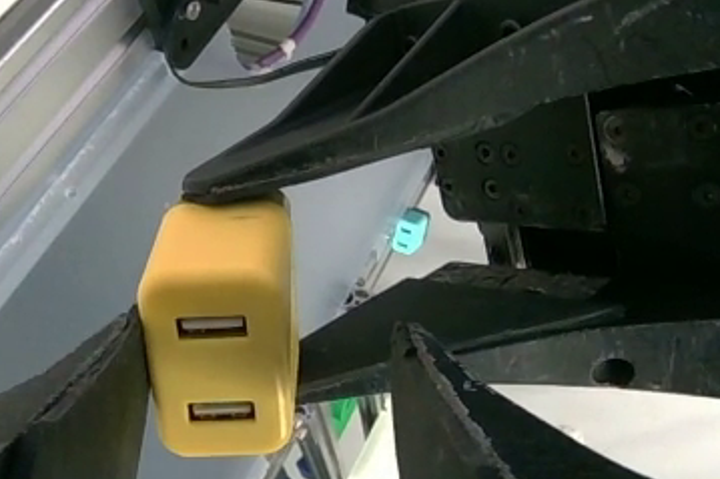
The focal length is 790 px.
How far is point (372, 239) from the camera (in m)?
0.84
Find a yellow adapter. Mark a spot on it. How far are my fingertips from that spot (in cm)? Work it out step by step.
Where the fingertips would meet: at (272, 335), depth ≈ 14.9 cm
Yellow adapter: at (215, 295), depth ≈ 13.8 cm
Ahead = object depth − fingertip depth = 13.8 − 14.9 = -1.1 cm
Right of the fingertips ≈ -1.0 cm
Down from the fingertips ≈ -0.8 cm
Straight-line distance = √(ahead² + right² + down²) = √((-1.1)² + (-1.0)² + (-0.8)²) = 1.7 cm
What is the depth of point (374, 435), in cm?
100.2
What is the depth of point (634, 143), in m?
0.17
